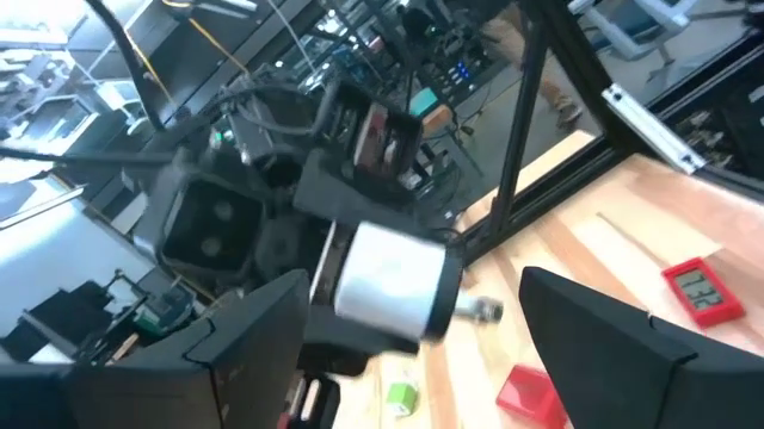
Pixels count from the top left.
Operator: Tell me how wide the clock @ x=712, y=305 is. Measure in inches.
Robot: 1.5 inches.
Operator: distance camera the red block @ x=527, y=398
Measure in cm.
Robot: 35.8 centimetres.
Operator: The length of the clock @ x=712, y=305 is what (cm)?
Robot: 6.2 centimetres.
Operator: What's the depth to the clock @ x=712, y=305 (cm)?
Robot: 32.1 centimetres.
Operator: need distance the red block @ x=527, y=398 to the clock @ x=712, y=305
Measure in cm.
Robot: 17.5 centimetres.
